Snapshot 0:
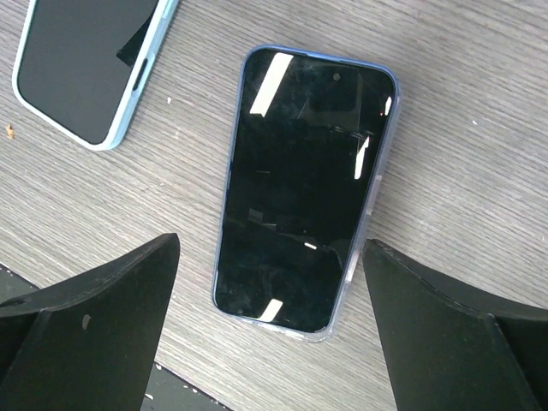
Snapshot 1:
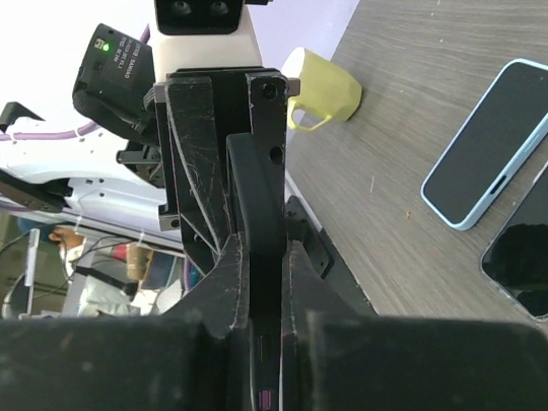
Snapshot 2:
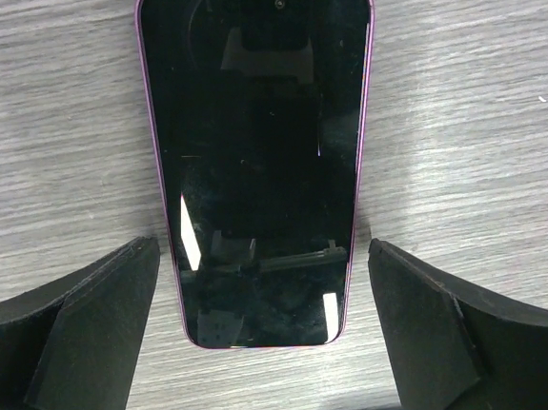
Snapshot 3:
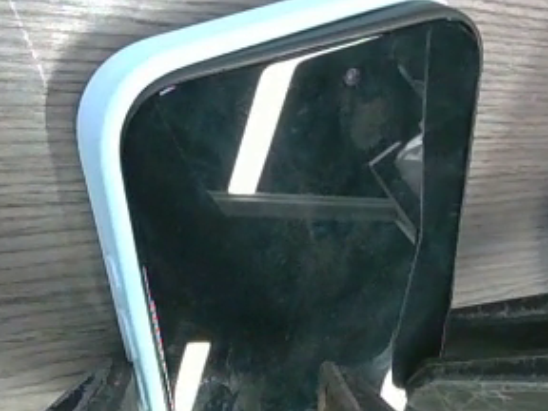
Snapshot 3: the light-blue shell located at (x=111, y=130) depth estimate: 0.11 m
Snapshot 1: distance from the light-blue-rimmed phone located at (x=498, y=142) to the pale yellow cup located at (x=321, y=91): 0.27 m
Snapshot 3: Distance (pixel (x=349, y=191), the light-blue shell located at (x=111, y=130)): 0.05 m
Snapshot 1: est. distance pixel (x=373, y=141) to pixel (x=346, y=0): 0.36 m
